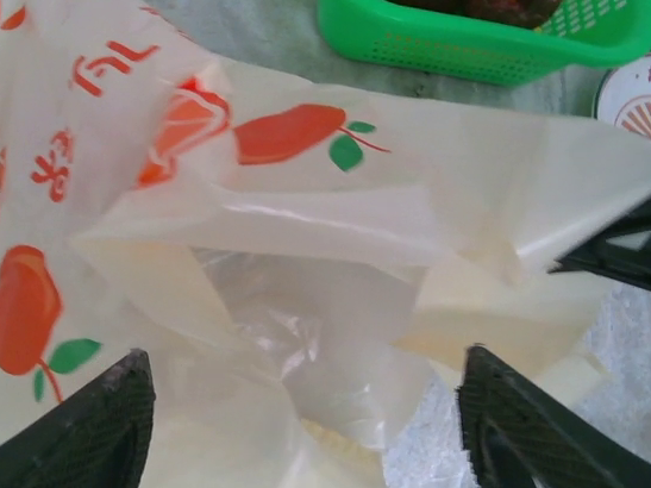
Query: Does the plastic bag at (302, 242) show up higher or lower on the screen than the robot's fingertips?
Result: higher
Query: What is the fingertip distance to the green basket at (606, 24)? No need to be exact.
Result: 386 mm
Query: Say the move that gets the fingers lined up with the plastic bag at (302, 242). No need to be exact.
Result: 1 mm to the left and 8 mm up
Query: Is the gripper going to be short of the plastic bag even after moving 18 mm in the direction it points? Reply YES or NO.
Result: YES
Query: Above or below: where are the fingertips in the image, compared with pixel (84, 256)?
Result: below
